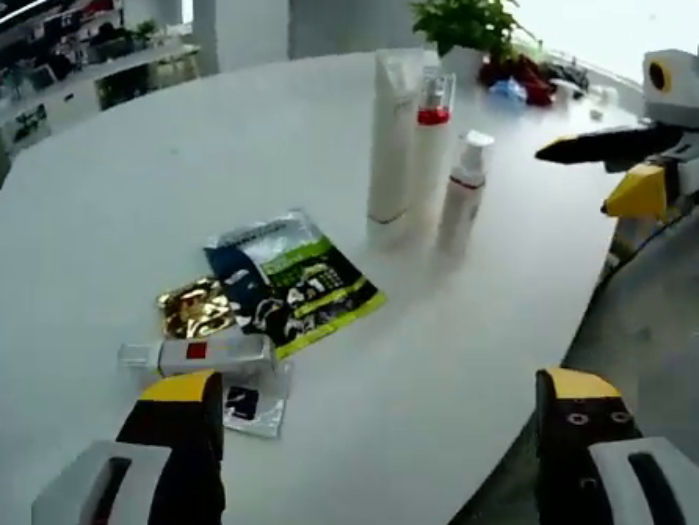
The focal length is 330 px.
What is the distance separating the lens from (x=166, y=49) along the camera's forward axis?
6.265ft

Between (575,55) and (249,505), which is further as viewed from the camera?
(575,55)

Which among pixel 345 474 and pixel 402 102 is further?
pixel 402 102

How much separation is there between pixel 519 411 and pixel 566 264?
19.7cm

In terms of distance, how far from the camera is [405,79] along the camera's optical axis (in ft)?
0.731

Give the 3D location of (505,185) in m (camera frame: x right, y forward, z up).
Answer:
(0.226, 0.434, 0.109)

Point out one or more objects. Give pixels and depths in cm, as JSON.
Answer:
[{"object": "white table", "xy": [118, 224], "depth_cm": 34.4}]

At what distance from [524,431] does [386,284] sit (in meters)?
0.173

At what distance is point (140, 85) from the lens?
248.9 cm

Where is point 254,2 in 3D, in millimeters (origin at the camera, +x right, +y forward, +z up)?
(-827, 2017, 2098)

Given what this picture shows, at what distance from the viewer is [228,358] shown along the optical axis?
0.671 feet

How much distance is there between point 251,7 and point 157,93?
197.7cm

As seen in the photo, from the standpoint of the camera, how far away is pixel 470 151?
251 millimetres

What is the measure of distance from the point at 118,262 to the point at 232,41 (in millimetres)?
2672

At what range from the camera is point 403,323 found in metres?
0.265

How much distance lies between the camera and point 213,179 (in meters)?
0.420

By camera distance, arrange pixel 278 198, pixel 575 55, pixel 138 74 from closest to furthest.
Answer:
pixel 278 198 < pixel 575 55 < pixel 138 74

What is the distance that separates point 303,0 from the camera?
8.540 ft
